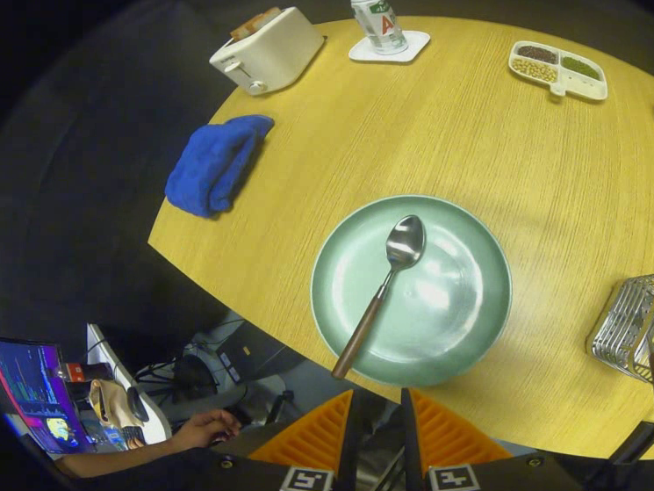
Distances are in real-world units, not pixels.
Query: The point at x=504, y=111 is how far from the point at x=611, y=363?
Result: 35.5 cm
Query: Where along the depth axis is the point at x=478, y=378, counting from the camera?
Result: 23.2 cm
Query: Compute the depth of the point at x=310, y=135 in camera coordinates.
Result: 41.8 cm
